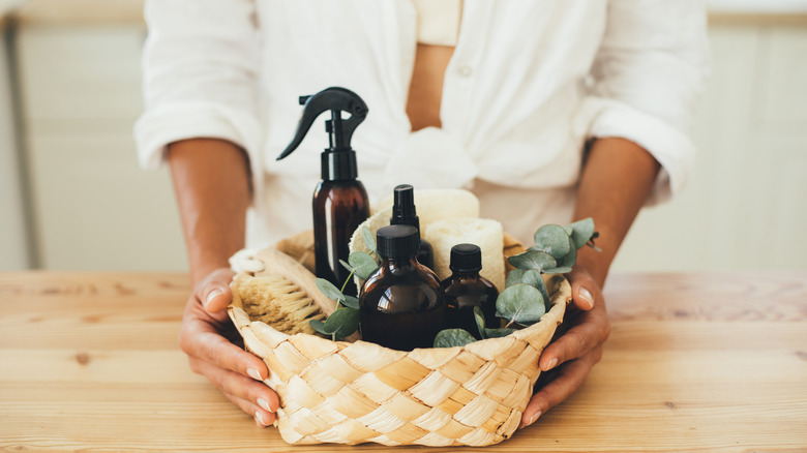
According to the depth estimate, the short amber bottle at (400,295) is 665 millimetres from the camera.
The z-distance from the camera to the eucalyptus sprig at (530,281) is 722 millimetres.
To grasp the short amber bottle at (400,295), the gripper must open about 63 millimetres.
